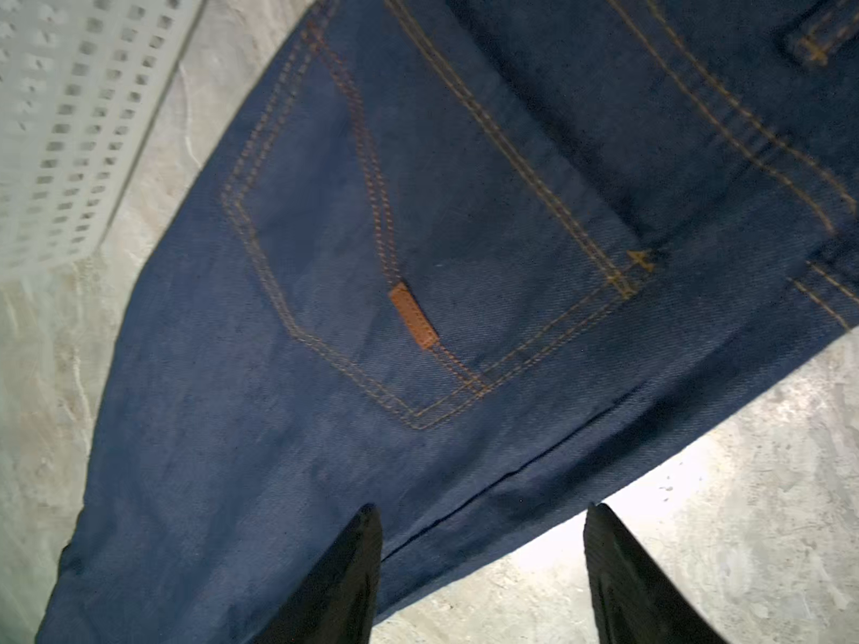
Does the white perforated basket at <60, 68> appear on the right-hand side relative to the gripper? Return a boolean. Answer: false
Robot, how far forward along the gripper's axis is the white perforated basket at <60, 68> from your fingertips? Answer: 11.6 cm
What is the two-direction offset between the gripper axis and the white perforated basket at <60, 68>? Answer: 17.5 cm left and 10.8 cm up
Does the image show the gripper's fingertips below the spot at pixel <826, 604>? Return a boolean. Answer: false
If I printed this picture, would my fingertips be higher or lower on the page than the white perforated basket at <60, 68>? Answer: lower
